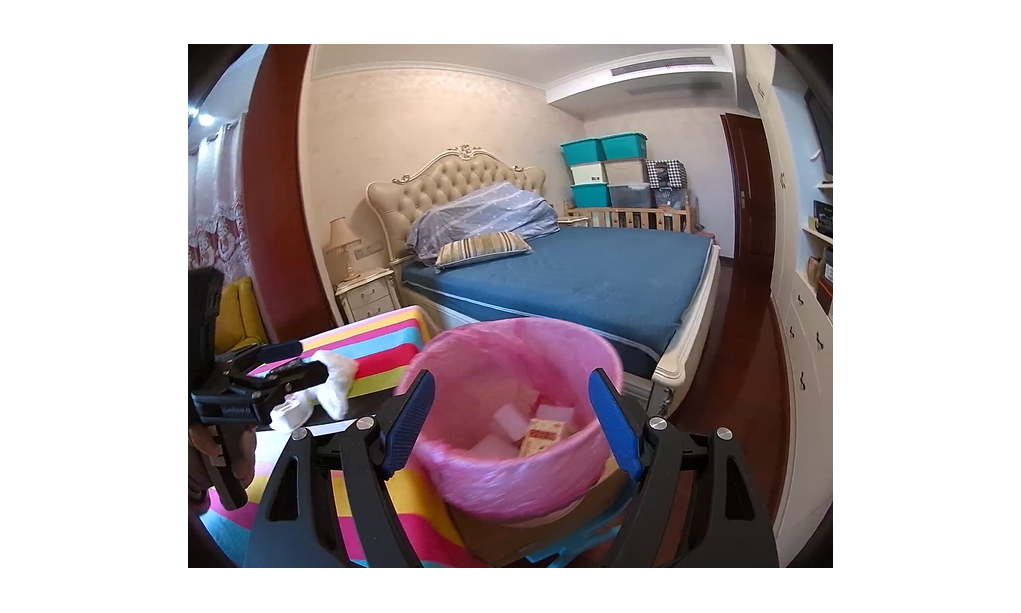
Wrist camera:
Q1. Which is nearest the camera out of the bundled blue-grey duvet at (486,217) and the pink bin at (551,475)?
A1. pink bin

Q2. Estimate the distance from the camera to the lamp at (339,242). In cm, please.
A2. 148.8

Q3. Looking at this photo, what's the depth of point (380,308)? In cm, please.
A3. 167.0

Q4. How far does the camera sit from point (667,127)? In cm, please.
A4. 231.4

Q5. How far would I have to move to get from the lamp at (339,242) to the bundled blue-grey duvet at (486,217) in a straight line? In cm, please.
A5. 116.7

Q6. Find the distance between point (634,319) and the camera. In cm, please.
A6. 60.7

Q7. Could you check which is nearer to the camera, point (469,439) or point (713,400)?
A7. point (469,439)

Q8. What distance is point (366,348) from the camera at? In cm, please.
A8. 38.9

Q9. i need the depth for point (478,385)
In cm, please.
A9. 34.3

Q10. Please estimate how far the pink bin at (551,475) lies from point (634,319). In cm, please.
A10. 55.6

